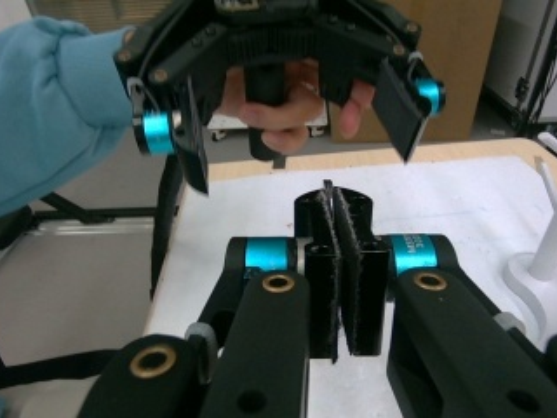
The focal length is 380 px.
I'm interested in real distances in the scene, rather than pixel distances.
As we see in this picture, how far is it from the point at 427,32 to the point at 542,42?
678 millimetres

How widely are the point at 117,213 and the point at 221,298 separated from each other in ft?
5.64

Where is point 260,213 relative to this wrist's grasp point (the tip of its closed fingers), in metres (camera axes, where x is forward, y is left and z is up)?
(0.393, 0.036, 0.001)

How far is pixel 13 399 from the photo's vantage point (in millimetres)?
474

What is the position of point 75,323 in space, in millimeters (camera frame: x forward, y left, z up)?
(1240, 655, -369)

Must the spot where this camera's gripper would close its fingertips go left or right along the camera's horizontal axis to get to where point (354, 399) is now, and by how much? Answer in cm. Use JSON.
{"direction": "right", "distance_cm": 4.6}

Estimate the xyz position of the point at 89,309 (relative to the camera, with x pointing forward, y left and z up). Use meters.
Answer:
(1.284, 0.632, -0.336)

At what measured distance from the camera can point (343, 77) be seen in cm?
18.1

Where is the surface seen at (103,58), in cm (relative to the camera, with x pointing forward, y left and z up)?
(26.8, 12.3, 10.6)

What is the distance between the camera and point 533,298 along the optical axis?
1.115ft

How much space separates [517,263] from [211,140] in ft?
7.64

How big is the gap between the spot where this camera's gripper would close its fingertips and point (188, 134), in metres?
0.07

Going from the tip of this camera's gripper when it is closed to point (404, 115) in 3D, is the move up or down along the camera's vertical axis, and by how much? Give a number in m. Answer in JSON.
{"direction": "up", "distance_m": 0.043}

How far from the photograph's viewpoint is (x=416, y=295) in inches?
2.56

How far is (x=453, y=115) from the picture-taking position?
1975mm

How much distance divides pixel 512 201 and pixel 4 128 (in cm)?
54.4

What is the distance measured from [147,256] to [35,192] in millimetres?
1214

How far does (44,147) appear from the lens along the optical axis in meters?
0.29

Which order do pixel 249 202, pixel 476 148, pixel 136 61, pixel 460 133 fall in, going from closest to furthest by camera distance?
pixel 136 61, pixel 249 202, pixel 476 148, pixel 460 133

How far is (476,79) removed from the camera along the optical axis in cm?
185.5

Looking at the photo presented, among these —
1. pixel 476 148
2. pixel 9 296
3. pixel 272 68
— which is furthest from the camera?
pixel 9 296

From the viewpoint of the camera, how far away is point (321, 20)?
0.576 ft

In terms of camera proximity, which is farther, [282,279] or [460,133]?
[460,133]

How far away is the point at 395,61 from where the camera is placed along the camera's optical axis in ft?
0.53

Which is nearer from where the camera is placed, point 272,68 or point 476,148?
point 272,68

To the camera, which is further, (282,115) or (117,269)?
(117,269)

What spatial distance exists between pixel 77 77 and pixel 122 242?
4.559ft
